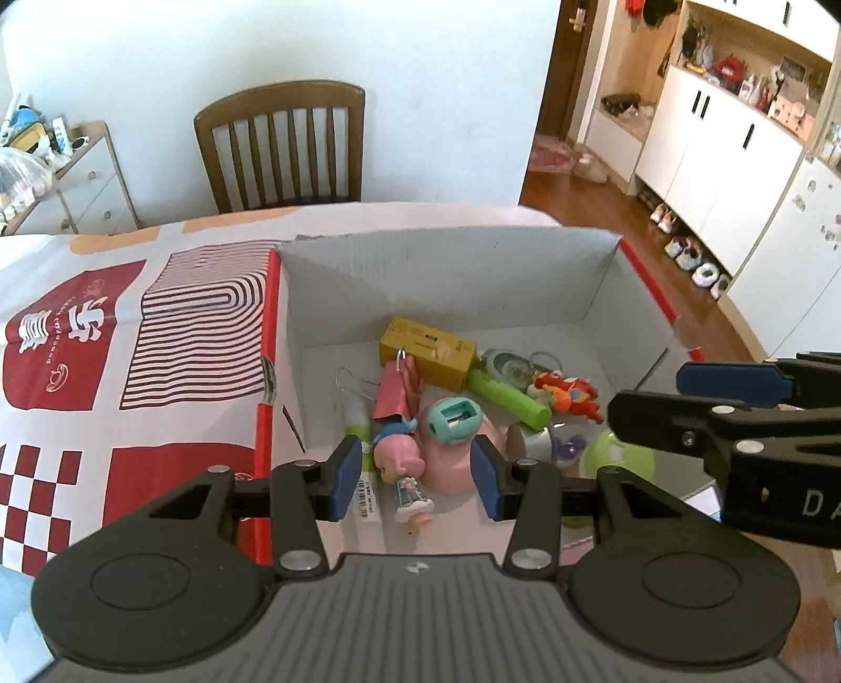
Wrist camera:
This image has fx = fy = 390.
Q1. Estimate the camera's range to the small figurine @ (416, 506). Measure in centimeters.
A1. 22.8 centimeters.

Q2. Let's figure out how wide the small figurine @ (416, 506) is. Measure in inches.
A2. 0.9 inches.

